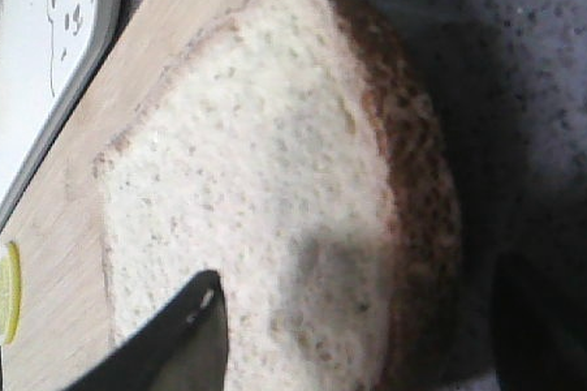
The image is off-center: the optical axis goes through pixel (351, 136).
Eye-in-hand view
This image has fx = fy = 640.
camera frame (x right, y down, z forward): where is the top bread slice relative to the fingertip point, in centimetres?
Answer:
(-1.8, -2.6, 2.1)
